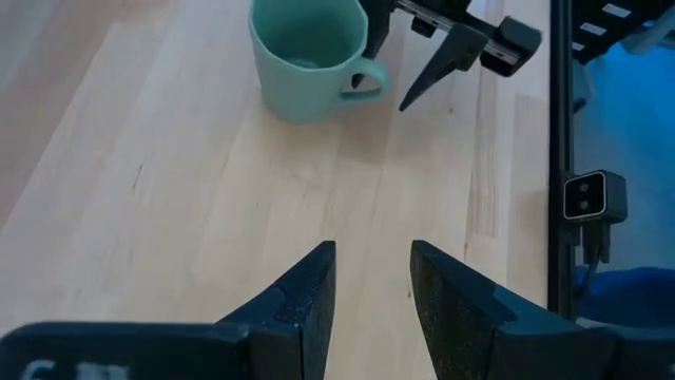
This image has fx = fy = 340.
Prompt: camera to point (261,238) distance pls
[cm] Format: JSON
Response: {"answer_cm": 29.5}

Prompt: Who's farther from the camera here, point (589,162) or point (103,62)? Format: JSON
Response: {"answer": "point (589,162)"}

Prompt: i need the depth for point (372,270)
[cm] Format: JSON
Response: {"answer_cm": 30.7}

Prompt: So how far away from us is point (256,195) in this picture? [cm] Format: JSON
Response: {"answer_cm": 30.3}

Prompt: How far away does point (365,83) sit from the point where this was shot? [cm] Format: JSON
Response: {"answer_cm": 34.7}

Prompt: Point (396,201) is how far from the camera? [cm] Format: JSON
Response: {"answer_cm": 33.0}

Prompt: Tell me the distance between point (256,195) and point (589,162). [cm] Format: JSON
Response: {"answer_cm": 162.5}

